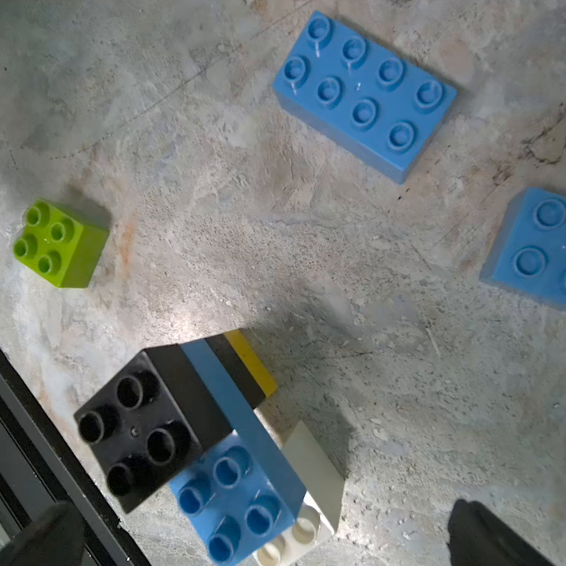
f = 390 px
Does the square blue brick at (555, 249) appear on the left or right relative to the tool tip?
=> right
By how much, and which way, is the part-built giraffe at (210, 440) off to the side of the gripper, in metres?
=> left 0.015
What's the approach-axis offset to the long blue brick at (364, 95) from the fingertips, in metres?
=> 0.097
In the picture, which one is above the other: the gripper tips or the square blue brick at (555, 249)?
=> the square blue brick at (555, 249)
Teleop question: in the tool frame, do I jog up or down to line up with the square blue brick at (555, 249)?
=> up
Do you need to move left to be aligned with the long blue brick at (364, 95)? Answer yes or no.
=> no
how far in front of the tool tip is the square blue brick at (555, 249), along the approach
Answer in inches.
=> 2.4
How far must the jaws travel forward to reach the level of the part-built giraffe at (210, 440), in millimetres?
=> 23
